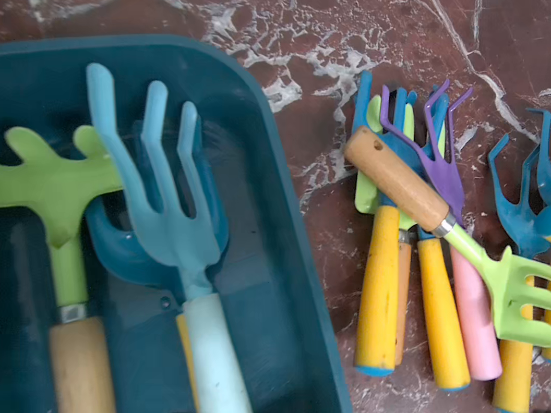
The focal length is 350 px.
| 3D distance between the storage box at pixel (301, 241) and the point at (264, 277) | 67 mm. |
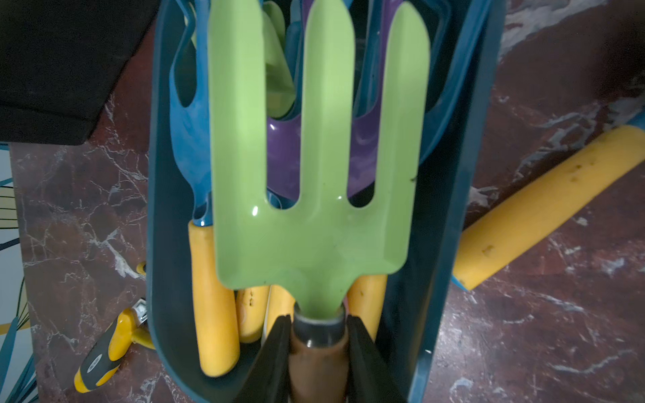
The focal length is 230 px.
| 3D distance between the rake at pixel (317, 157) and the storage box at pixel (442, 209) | 58 mm. |
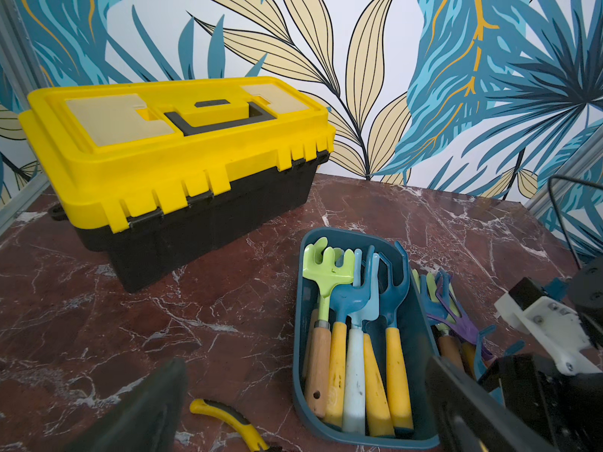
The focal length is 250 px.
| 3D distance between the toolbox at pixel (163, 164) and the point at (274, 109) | 181 mm. |
